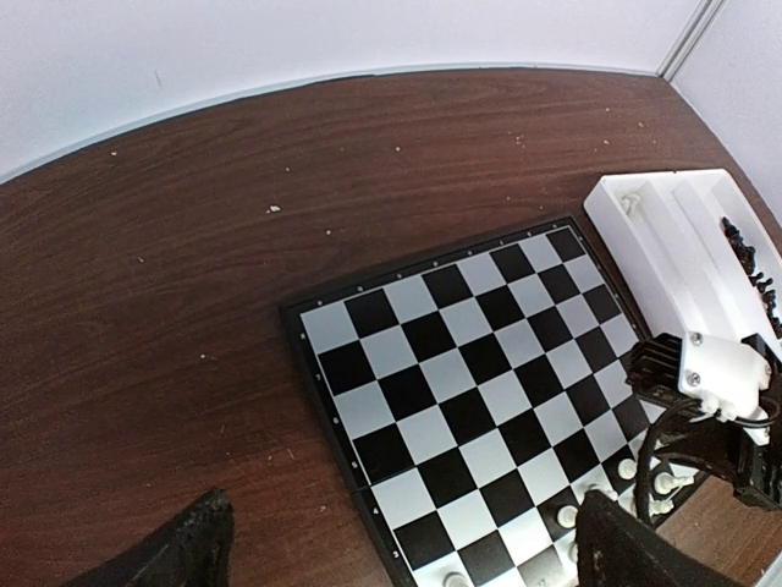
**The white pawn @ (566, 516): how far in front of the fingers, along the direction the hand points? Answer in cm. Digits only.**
10.1

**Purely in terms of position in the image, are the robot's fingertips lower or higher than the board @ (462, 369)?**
lower

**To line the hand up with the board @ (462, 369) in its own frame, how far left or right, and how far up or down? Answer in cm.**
right 4.0, down 7.4

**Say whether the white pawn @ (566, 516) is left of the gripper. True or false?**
false

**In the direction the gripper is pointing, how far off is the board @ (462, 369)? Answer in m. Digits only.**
0.180

